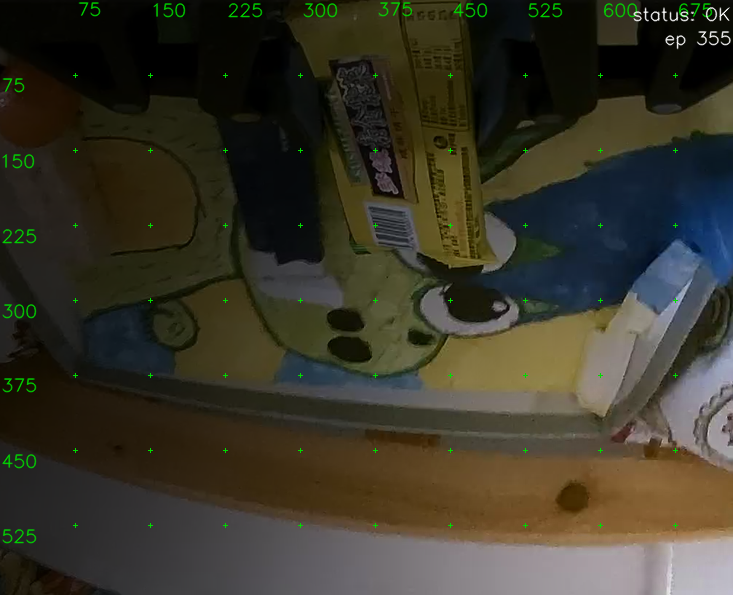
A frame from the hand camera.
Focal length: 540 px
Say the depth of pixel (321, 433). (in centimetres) 31.9 centimetres.
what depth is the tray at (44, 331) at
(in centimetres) 29.4 centimetres.
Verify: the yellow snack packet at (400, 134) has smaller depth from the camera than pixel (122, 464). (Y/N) Y.
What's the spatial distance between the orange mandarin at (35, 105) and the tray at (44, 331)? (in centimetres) 20.0 centimetres.
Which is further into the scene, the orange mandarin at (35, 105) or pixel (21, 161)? Pixel (21, 161).
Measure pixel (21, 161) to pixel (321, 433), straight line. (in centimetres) 22.4 centimetres.
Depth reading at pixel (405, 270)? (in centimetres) 25.6 centimetres.
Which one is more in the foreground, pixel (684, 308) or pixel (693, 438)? Pixel (684, 308).
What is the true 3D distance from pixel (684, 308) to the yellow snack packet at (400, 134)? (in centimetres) 16.1 centimetres.
